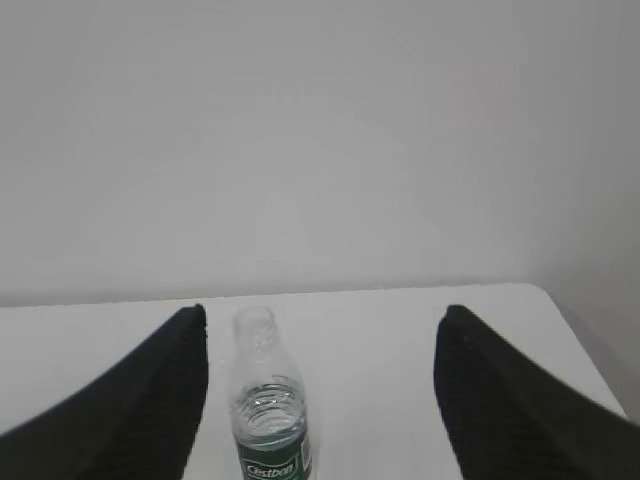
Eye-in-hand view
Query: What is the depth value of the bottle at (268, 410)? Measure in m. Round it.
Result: 0.35m
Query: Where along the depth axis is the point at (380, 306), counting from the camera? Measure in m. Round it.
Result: 0.61m
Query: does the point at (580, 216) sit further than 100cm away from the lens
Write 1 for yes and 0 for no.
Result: 0
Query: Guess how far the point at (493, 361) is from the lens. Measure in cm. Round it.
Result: 9cm
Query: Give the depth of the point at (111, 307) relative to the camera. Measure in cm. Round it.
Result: 65cm
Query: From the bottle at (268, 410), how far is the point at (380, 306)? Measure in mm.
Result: 289mm
